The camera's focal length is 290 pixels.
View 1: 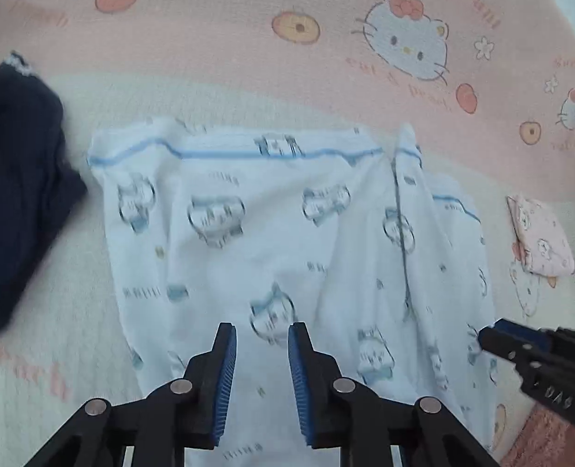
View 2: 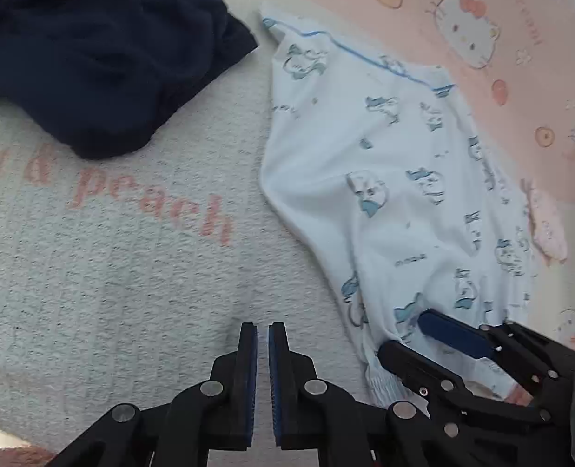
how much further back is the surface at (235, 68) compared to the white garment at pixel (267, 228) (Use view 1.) Around 7.2 centimeters.
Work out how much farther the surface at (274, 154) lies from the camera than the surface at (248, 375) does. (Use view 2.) Around 8.3 centimeters.
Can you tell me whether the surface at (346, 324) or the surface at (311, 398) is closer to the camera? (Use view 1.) The surface at (311, 398).
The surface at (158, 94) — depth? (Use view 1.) Around 21.6 centimeters.
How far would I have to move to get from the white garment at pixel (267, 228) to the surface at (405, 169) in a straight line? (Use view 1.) Around 12.9 centimeters.
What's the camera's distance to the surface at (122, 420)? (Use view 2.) Around 5.0 centimeters.
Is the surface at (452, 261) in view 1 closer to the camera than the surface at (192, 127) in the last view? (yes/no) No.
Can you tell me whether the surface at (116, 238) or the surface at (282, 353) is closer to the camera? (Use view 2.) The surface at (282, 353).
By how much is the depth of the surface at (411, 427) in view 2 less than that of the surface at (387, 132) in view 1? 24.7 centimeters.
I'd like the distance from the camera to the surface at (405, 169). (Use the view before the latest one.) Around 22.5 centimeters.
